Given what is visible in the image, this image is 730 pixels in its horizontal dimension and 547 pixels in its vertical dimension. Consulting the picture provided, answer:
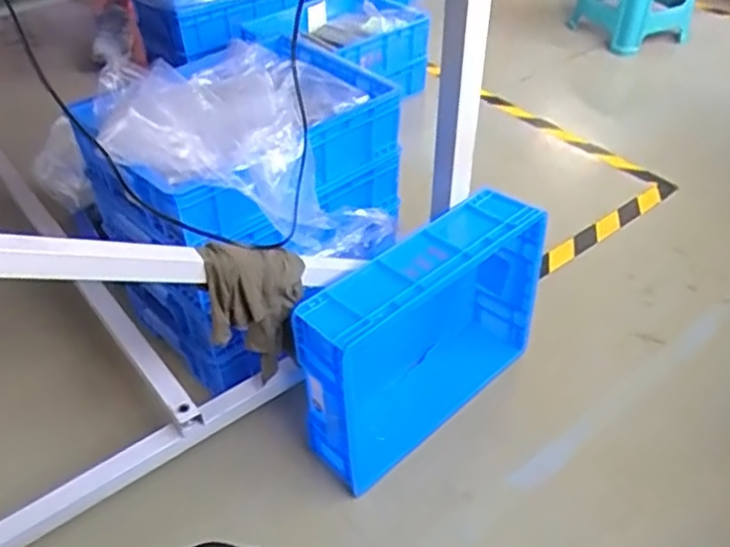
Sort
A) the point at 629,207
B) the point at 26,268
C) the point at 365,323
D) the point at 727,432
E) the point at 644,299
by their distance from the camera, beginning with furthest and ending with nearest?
the point at 629,207, the point at 644,299, the point at 727,432, the point at 365,323, the point at 26,268

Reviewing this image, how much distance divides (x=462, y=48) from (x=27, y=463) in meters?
0.880

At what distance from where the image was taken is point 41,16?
5.446 feet

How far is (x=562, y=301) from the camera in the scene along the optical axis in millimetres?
1289

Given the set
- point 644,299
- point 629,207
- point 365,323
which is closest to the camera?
point 365,323

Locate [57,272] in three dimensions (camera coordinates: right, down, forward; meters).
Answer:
(-0.295, -0.001, 0.660)

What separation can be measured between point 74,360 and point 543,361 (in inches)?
30.37

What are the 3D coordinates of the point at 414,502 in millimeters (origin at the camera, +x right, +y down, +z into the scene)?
(69, 320, 962)

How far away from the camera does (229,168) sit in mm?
837

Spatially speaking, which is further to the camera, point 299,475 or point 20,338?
point 20,338

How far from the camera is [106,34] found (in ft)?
5.839

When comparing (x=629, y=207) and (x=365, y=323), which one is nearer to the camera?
(x=365, y=323)

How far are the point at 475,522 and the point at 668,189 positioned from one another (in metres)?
0.965

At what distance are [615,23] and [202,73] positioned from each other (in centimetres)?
149.8

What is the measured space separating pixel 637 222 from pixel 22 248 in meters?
1.193

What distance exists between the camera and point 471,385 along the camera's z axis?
1118 mm

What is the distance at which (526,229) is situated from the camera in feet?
3.212

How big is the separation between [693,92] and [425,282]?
5.304 feet

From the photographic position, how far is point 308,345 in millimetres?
873

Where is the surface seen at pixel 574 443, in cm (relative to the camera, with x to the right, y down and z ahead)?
(31.2, 25.3, 102.6)

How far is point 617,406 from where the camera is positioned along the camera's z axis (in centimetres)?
108.6

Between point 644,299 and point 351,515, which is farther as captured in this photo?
point 644,299

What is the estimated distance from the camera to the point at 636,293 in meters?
1.281
